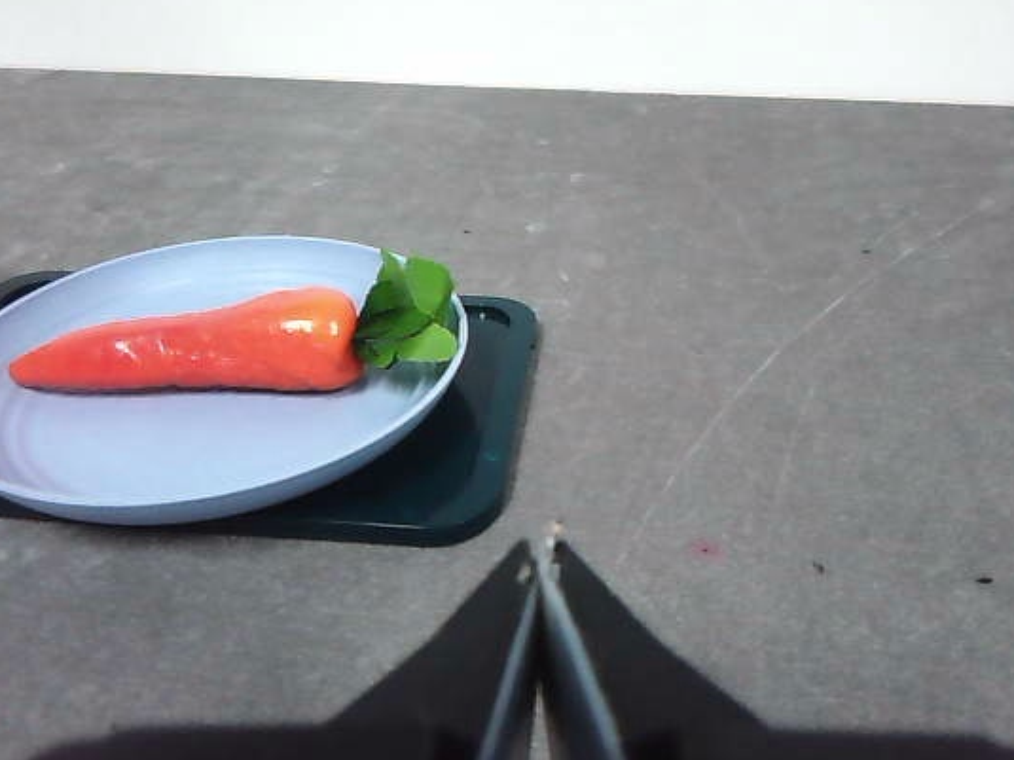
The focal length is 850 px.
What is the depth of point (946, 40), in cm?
67.3
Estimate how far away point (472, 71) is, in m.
0.732
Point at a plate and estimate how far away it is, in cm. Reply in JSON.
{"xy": [167, 459], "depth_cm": 31.9}
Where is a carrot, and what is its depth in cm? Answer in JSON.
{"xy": [194, 343], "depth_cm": 33.4}
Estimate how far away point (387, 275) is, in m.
0.349
